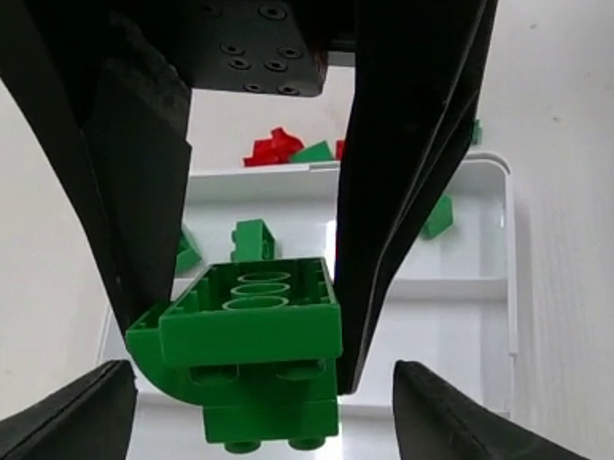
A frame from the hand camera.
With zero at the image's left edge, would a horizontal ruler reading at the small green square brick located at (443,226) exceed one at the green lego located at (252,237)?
yes

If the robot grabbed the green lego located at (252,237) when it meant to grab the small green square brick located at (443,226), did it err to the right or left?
left

